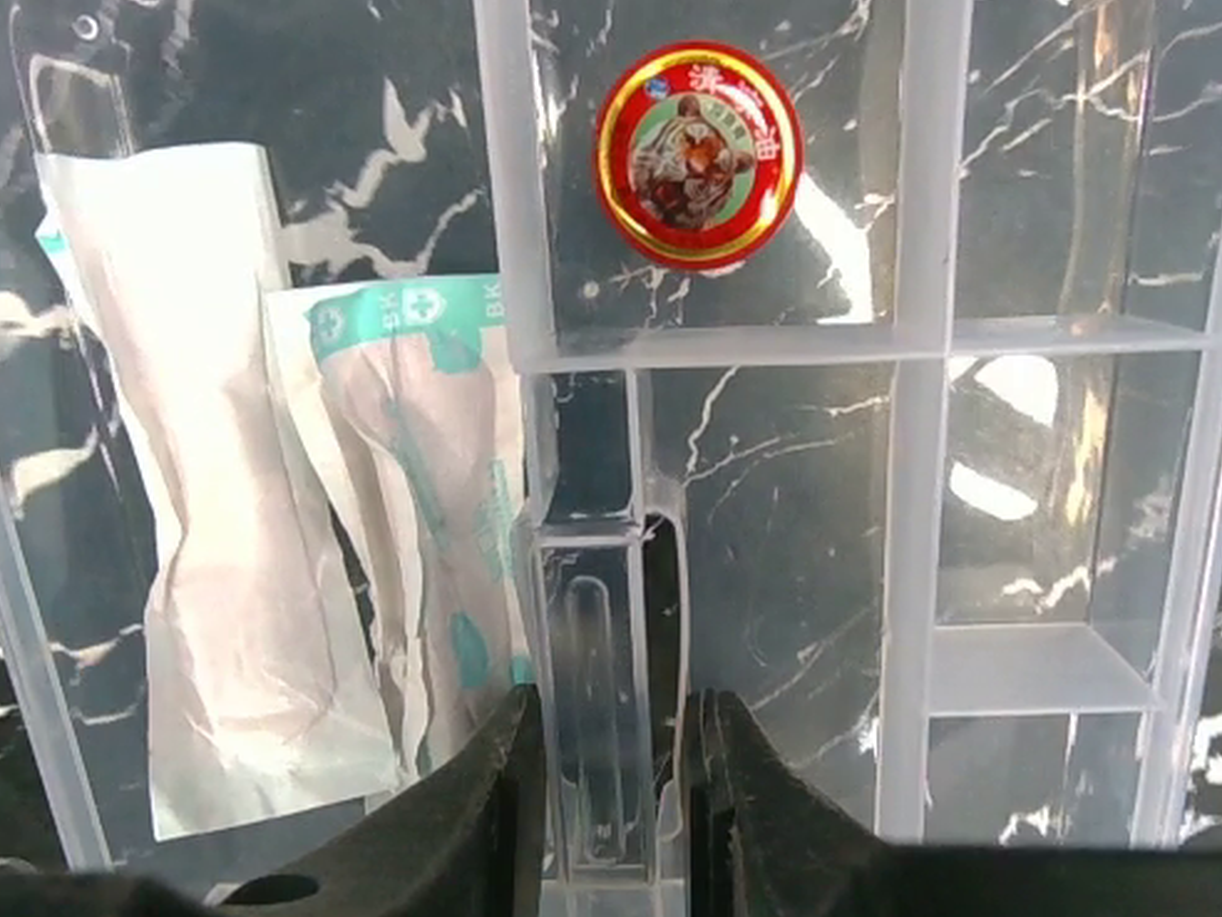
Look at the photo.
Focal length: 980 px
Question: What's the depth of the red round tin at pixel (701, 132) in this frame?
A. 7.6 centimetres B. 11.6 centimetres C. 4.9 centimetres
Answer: B

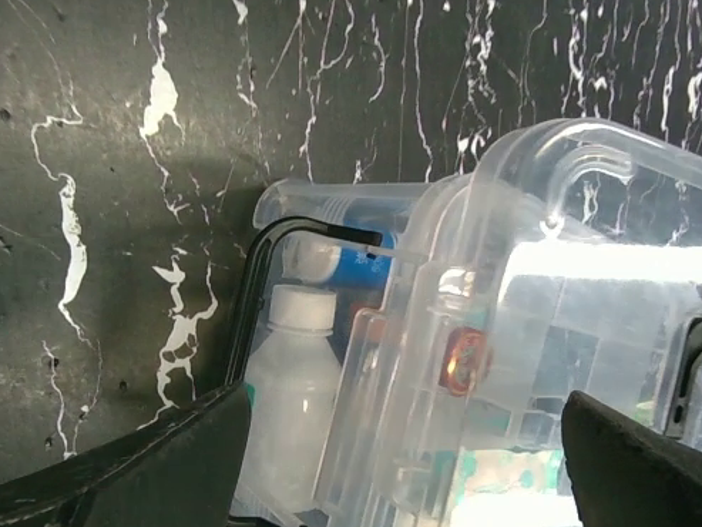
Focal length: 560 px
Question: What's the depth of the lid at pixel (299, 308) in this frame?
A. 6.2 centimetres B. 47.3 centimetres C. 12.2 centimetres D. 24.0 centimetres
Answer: D

